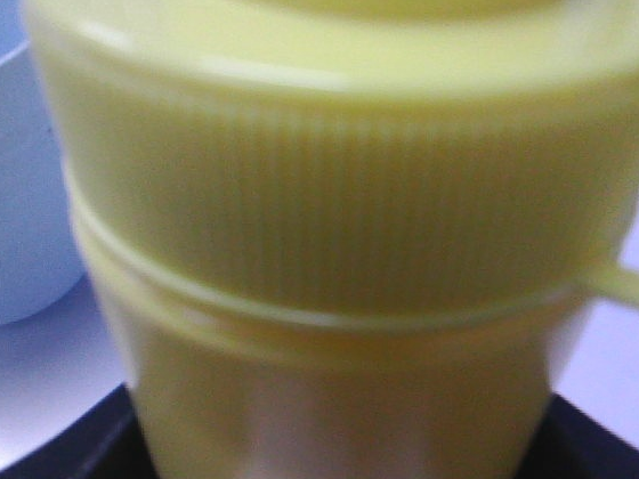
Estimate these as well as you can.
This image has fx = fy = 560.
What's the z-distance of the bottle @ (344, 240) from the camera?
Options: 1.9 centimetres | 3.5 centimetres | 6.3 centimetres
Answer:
6.3 centimetres
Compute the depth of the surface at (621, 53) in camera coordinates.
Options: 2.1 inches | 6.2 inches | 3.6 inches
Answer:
6.2 inches
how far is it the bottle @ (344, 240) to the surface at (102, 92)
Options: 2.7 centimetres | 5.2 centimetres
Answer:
5.2 centimetres
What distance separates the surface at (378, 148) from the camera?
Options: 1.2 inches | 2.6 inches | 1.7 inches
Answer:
2.6 inches
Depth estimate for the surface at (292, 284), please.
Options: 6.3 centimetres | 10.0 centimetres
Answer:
6.3 centimetres
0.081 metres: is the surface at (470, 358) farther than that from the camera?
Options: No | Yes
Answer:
No
